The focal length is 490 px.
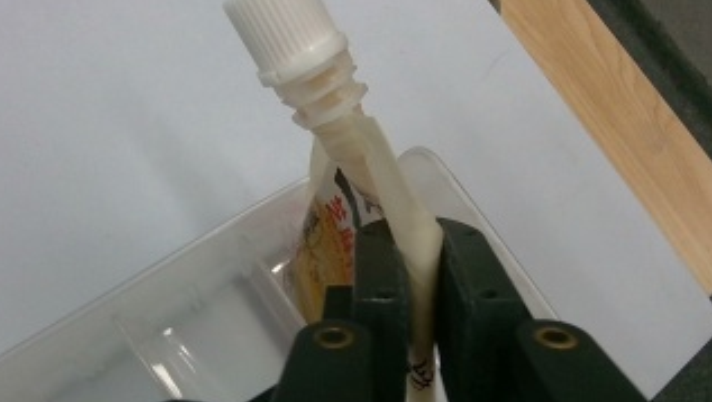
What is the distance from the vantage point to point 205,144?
0.25 metres

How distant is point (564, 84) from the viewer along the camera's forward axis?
324 millimetres

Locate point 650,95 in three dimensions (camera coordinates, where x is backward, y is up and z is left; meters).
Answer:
(-0.336, 0.073, -0.205)

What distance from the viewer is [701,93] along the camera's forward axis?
3.755ft

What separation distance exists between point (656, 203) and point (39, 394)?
1.165ft

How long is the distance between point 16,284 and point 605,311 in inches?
11.43

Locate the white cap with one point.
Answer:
[284, 16]

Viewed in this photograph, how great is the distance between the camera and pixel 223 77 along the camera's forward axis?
260 millimetres

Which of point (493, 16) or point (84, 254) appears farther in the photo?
point (493, 16)

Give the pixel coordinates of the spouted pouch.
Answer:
(364, 185)

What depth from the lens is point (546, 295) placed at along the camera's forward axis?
0.26m

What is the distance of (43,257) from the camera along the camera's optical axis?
0.715 feet

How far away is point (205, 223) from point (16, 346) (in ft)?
0.30

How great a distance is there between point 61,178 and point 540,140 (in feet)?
0.82

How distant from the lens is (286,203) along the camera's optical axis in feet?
0.76

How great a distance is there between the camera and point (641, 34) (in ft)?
3.82

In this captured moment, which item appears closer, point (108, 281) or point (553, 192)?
point (108, 281)

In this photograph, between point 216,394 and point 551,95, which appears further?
point 551,95

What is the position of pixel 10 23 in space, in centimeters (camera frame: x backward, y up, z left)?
(-24.8, 8.6, 16.9)
